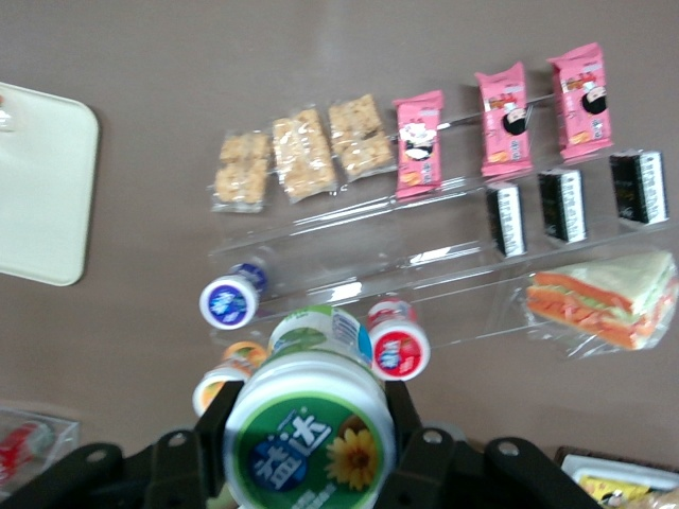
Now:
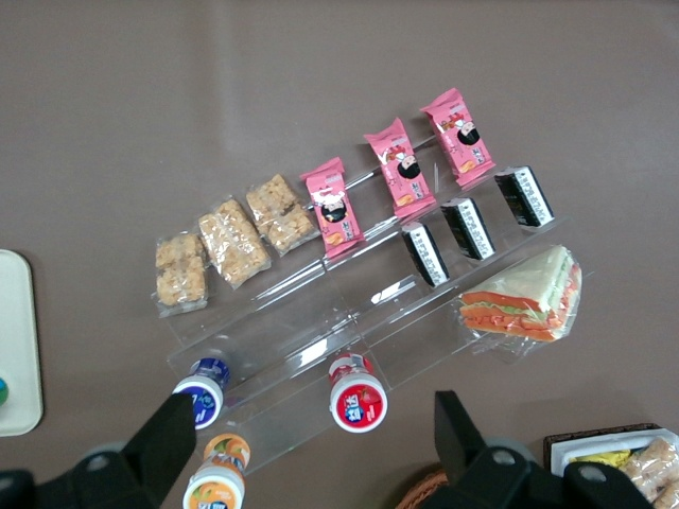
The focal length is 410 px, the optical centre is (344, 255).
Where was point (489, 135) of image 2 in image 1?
[619, 107]
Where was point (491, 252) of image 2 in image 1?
[581, 238]
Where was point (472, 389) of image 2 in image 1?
[502, 375]
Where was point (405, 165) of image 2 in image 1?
[511, 119]
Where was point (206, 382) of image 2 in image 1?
[245, 285]
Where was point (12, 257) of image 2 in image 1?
[84, 111]
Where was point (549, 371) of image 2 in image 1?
[589, 382]
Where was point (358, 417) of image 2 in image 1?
[393, 364]
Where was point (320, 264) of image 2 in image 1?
[386, 202]
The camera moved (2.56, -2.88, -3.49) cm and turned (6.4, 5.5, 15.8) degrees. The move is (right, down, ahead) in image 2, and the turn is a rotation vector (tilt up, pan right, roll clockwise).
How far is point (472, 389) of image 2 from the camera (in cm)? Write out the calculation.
In image 1: (502, 375)
Lens distortion: small
Corrected for the turn = (502, 375) rotated by (-6.4, -5.5, -15.8) degrees = (496, 378)
Parallax in x = 496 - 472 = 24 px
Pixels from centre = 496 - 344 = 152 px
Depth = (focal length * move right - pixels from centre * move ahead) / parallax = (410 * 2.56 - 152 * (-3.49)) / 24 = (1049.6 - (-530.48)) / 24 = 1580.08 / 24 = 65.8 cm
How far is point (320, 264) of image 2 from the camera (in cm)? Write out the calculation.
In image 1: (386, 202)
Lens distortion: small
Corrected for the turn = (386, 202) rotated by (-6.4, -5.5, -15.8) degrees = (337, 244)
Parallax in y = 244 - 264 = -20 px
Pixels from centre = 244 - 255 = -11 px
Depth = (focal length * move down - pixels from centre * move ahead) / parallax = (410 * (-2.88) - (-11) * (-3.49)) / (-20) = (-1180.8 - 38.39) / (-20) = -1219.19 / (-20) = 61.0 cm
